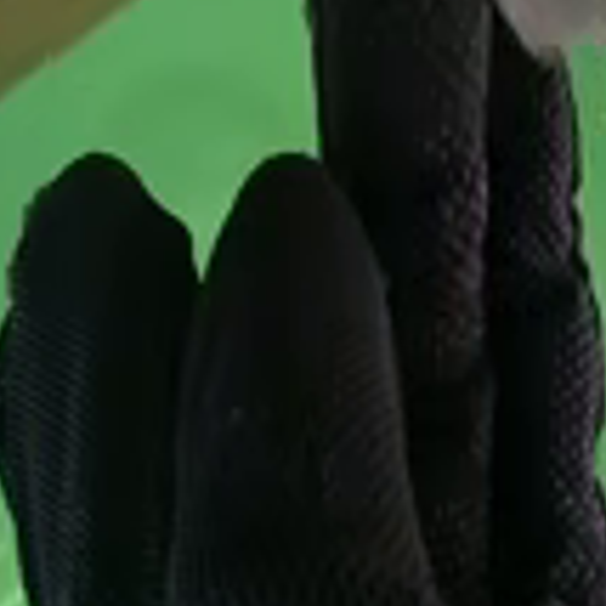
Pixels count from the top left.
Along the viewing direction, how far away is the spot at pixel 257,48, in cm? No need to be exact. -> 117 centimetres
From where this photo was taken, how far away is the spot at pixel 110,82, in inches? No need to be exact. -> 45 inches
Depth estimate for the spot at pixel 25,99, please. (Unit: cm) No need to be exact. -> 112 centimetres
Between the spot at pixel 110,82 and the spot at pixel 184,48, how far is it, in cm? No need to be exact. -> 13 centimetres
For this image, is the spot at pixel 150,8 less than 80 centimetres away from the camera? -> no
